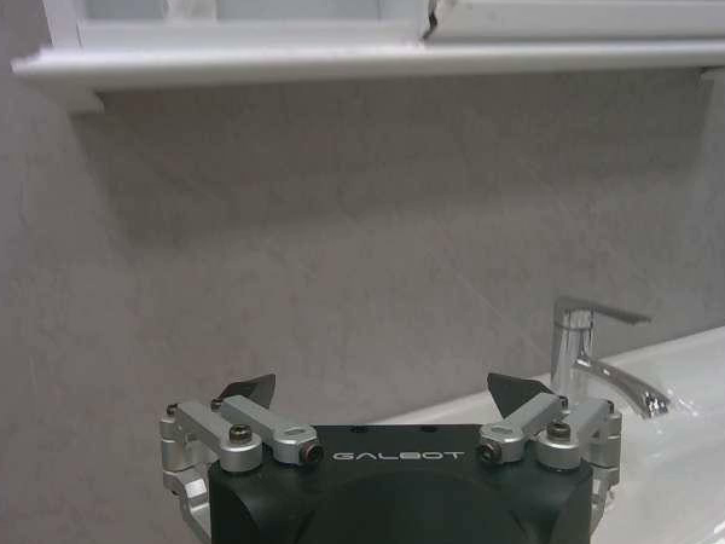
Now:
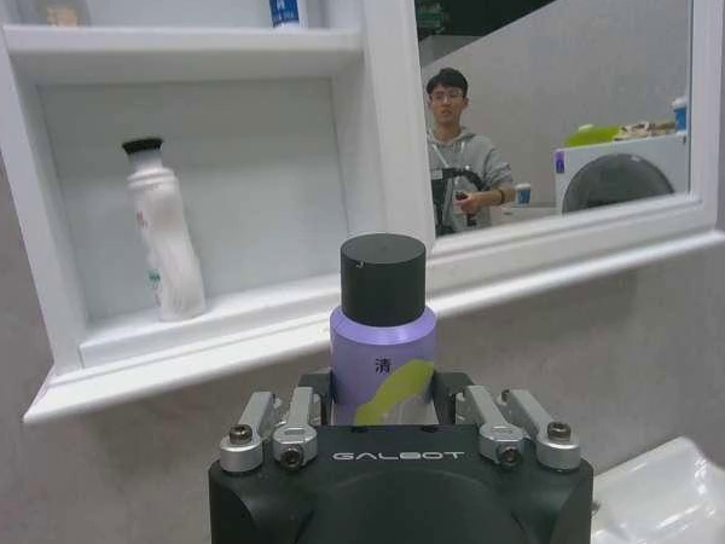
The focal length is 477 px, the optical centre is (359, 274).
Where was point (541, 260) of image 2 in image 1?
[595, 27]
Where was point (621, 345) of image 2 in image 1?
[681, 201]
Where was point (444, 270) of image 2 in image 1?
[483, 11]
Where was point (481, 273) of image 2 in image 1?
[524, 26]
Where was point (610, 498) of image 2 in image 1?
[663, 370]
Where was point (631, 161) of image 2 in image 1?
out of view
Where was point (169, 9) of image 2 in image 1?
out of view
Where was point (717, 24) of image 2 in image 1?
out of view
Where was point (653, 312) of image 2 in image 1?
[720, 170]
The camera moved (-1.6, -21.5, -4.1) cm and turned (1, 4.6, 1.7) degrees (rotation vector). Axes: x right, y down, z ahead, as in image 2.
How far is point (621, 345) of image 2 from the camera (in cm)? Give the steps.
Match in image 1: (681, 201)
Lens distortion: small
Without the rotation = (681, 201) rotated by (-1, -4.6, -1.7) degrees = (625, 204)
Shift in y = 204 − 345 = -141 px
Pixels from centre = 204 − 274 = -70 px
Depth = (focal length × move down − pixels from centre × move ahead) / shift = (477 × (-21.5) − (-70) × (-4.1)) / (-141) = (-10255.5 − 287) / (-141) = -10542.5 / (-141) = 74.8 cm
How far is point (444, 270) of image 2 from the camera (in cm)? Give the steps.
Match in image 1: (483, 11)
Lens distortion: small
Without the rotation = (483, 11) rotated by (-1, -4.6, -1.7) degrees = (434, 23)
Shift in y = 23 − 270 = -247 px
Pixels from centre = 23 − 274 = -251 px
Depth = (focal length × move down − pixels from centre × move ahead) / shift = (477 × (-21.5) − (-251) × (-4.1)) / (-247) = (-10255.5 − 1029.1) / (-247) = -11284.6 / (-247) = 45.7 cm
